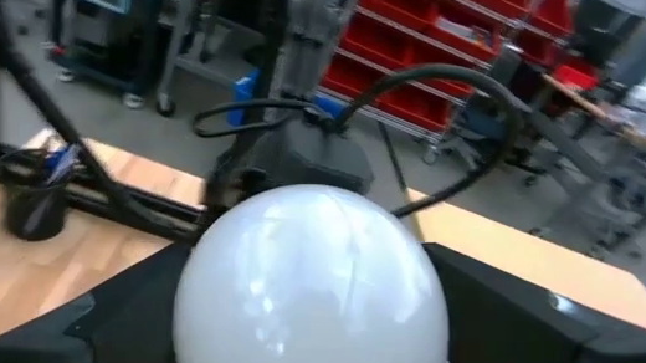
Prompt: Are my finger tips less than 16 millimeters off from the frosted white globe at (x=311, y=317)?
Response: No

